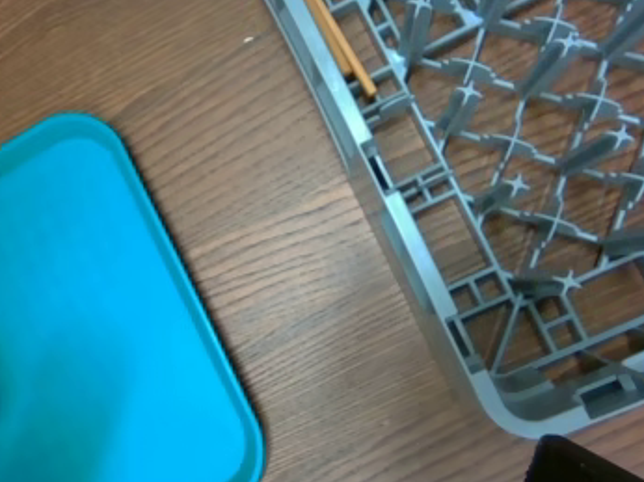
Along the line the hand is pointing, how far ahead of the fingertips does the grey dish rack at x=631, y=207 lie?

26.0 centimetres ahead.

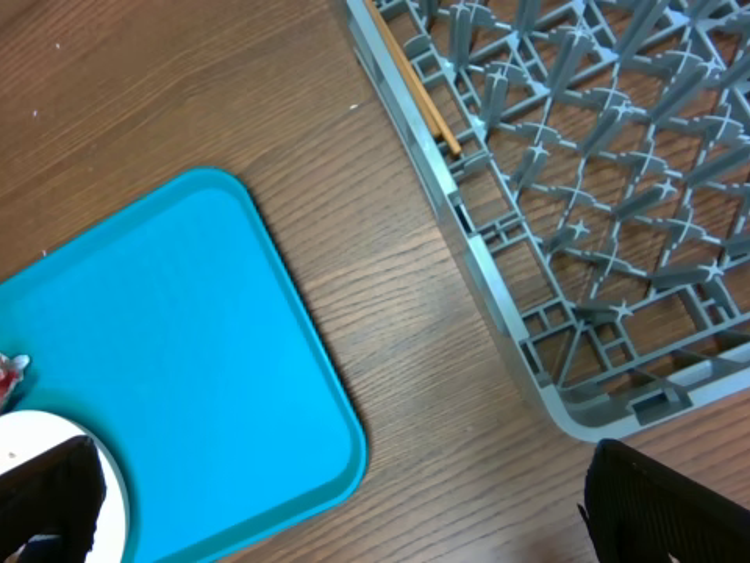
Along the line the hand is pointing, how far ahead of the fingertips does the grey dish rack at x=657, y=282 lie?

25.3 centimetres ahead.

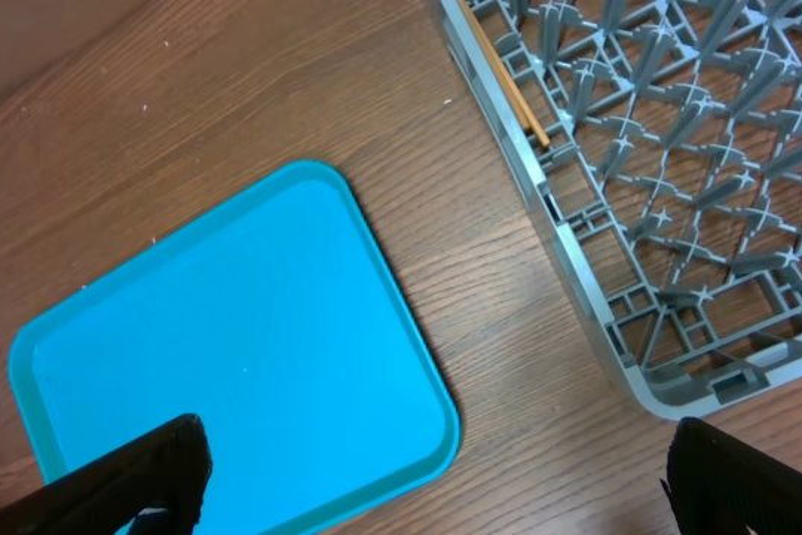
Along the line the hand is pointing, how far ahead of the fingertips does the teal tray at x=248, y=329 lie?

31.5 centimetres ahead.

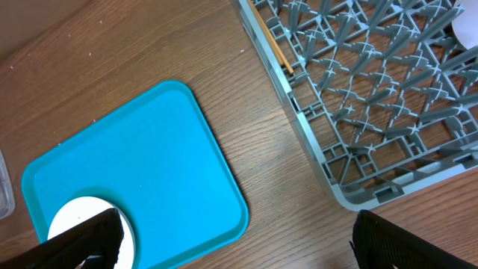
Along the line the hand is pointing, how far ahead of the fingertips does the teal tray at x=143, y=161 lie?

31.7 centimetres ahead.

